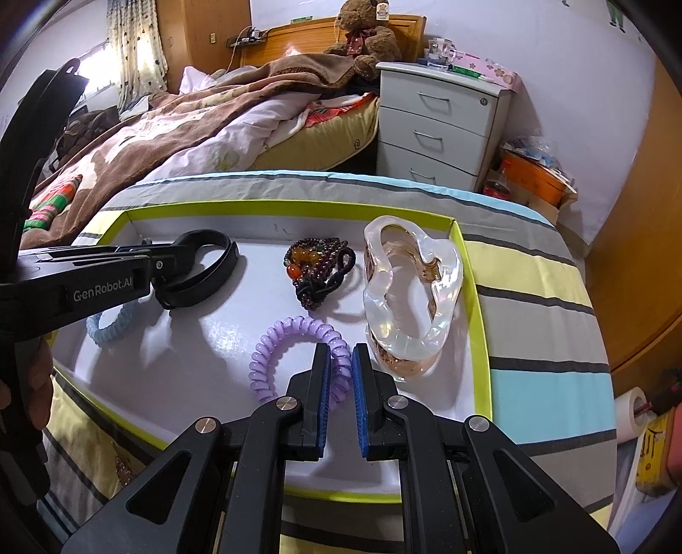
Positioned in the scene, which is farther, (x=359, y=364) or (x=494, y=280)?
(x=494, y=280)

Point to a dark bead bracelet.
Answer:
(320, 264)

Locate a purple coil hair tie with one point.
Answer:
[281,341]

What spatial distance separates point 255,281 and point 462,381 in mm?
132

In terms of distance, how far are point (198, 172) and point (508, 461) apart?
22.98 inches

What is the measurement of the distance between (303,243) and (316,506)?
0.501 feet

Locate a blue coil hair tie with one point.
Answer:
[111, 330]

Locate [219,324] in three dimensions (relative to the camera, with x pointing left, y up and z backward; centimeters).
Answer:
(7.0, -2.2, -14.2)

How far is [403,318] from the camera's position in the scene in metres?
0.144

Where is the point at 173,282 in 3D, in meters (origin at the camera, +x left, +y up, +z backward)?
(0.109, 0.002, -0.148)

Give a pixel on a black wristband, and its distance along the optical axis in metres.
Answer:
(216, 267), 0.148 metres

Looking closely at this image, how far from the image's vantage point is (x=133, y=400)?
108 mm

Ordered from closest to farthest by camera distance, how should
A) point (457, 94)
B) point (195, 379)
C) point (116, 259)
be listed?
point (116, 259) → point (195, 379) → point (457, 94)

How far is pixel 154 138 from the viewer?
0.588 meters

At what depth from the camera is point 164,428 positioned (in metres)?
0.101

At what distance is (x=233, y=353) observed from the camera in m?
0.131

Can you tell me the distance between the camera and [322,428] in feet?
0.224

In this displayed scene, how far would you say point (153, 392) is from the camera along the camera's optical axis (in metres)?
0.113

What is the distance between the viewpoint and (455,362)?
122 mm

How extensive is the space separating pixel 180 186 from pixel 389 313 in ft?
0.931

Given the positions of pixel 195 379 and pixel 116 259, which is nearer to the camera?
pixel 116 259
